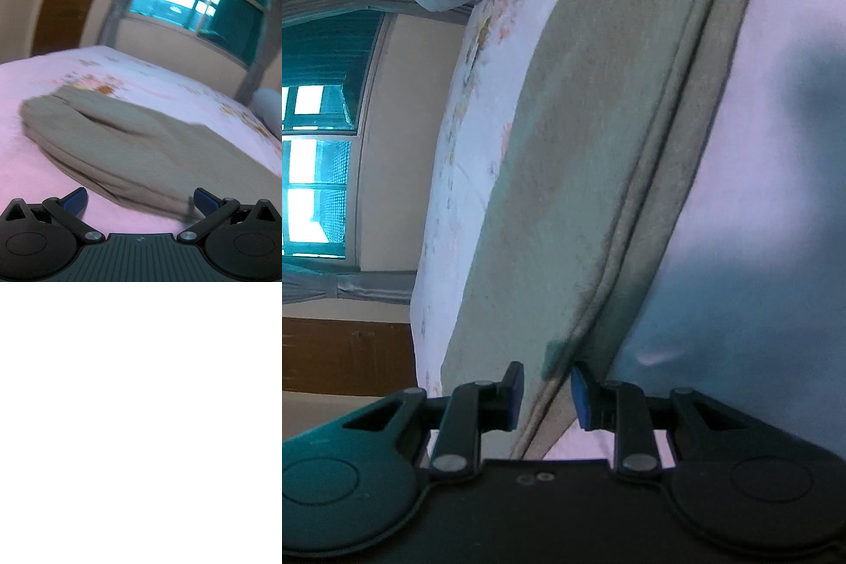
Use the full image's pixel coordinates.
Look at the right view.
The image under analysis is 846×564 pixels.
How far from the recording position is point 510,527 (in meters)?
0.04

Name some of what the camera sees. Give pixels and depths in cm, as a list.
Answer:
- brown door (321, 352): 189.4 cm

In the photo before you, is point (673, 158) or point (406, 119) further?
point (406, 119)

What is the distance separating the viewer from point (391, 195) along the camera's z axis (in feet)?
5.29

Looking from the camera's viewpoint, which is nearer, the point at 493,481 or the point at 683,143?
the point at 493,481

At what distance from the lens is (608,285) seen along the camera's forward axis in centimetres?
13.1

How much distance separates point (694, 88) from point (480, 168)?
30.1cm

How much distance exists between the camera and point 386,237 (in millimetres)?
1735

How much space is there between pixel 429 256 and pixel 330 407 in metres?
2.33

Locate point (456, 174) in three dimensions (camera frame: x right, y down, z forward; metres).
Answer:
(-0.185, -0.188, 0.523)

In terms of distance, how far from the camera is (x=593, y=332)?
0.13 metres

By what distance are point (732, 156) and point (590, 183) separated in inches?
2.69

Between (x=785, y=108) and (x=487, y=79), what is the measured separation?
42.3cm

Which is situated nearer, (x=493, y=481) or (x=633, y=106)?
(x=493, y=481)

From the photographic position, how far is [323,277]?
1.59 metres

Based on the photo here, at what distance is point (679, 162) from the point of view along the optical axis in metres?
0.10

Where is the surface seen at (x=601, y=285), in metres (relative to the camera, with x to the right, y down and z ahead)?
(0.015, 0.001, 0.133)

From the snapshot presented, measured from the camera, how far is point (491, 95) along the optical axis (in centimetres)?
34.1
